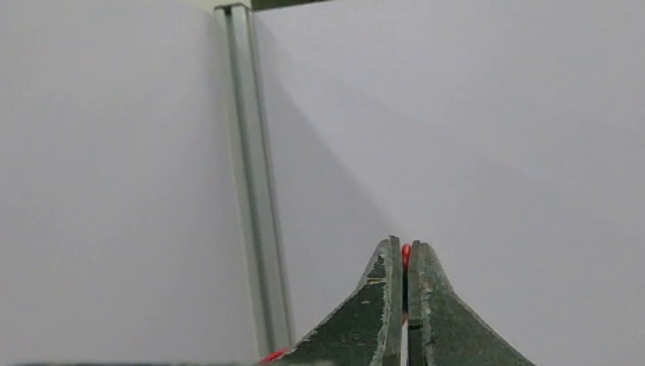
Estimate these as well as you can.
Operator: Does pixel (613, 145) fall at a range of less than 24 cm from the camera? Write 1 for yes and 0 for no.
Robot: 0
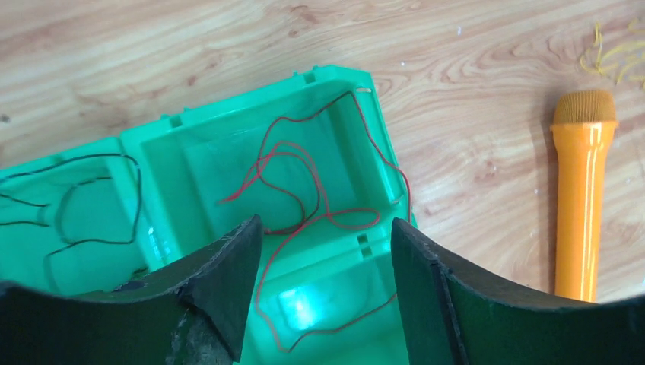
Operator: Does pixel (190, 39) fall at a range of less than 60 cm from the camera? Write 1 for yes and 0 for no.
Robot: 1
